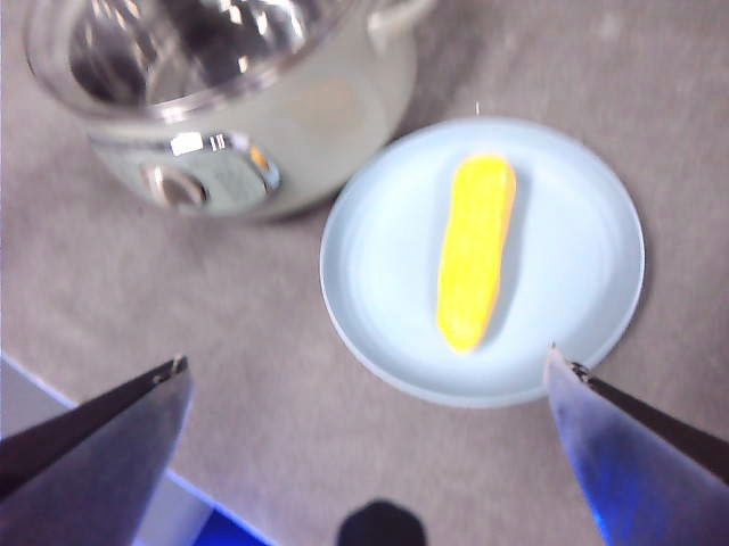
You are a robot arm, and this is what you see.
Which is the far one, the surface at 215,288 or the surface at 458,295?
The surface at 215,288
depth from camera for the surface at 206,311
Around 37.9 centimetres
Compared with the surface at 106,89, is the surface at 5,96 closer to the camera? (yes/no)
No
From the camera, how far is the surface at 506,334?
Around 32.1 centimetres
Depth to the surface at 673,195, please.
Around 33.7 centimetres
